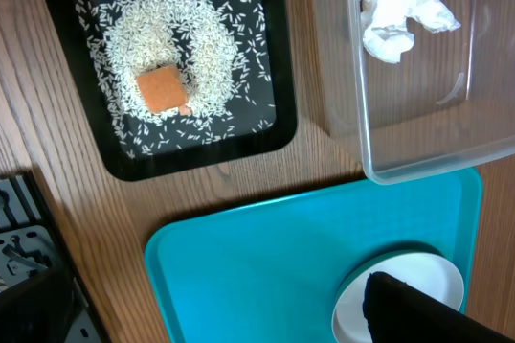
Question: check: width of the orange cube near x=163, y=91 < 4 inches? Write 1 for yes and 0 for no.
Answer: 1

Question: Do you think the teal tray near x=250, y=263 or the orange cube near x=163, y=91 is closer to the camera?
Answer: The orange cube.

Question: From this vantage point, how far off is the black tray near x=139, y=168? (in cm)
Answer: 32.5 centimetres or so.

